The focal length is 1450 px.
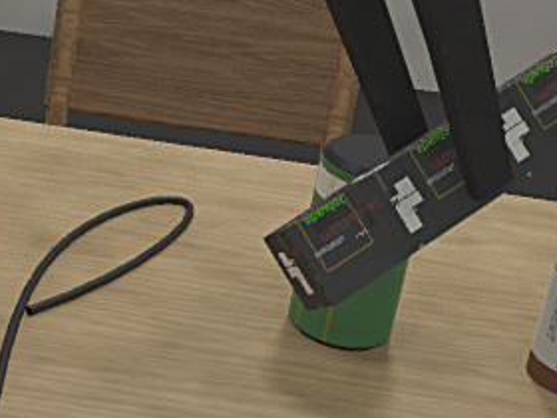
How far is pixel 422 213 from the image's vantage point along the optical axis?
0.703m

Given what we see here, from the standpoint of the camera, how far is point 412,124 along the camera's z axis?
29.26 inches

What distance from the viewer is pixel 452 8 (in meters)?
0.644

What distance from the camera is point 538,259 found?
1.101m

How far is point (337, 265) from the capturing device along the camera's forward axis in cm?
68.5

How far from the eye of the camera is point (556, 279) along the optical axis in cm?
90.9

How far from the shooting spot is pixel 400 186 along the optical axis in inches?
27.61

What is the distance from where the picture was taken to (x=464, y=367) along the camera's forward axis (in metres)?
0.929
